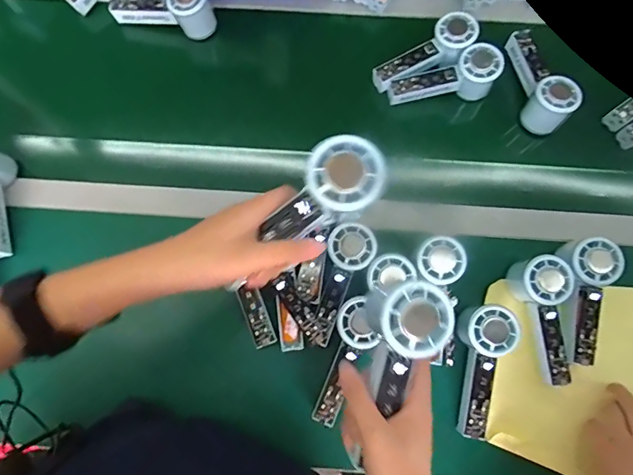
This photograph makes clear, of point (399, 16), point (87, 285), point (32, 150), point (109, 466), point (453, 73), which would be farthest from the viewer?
point (32, 150)

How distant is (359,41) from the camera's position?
28.19 inches

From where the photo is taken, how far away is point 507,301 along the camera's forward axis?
0.532 meters

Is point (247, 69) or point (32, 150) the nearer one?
point (247, 69)

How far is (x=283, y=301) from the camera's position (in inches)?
20.06

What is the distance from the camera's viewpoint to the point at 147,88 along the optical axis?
0.807m

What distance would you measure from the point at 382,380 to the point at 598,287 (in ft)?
1.070

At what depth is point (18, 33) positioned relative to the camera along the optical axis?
821mm

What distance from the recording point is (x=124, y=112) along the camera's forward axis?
92.2 centimetres

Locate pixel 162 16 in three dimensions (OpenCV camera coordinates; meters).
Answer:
(-0.229, -0.328, 0.629)

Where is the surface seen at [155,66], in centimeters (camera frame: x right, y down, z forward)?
(-28.3, -30.1, 74.4)

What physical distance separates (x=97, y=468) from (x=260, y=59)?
0.639m

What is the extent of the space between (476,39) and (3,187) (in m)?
0.671

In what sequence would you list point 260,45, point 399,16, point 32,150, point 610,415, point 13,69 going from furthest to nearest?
point 32,150, point 13,69, point 260,45, point 399,16, point 610,415

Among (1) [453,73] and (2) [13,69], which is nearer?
(1) [453,73]

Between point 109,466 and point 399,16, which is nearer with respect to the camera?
point 109,466

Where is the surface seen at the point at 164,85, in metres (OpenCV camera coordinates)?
(-0.282, -0.283, 0.786)

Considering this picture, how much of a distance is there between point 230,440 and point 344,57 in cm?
62.1

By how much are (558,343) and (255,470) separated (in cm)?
36.4

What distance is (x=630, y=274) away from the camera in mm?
548

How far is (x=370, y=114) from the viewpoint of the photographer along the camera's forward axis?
2.593ft

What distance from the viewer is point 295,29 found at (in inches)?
27.65
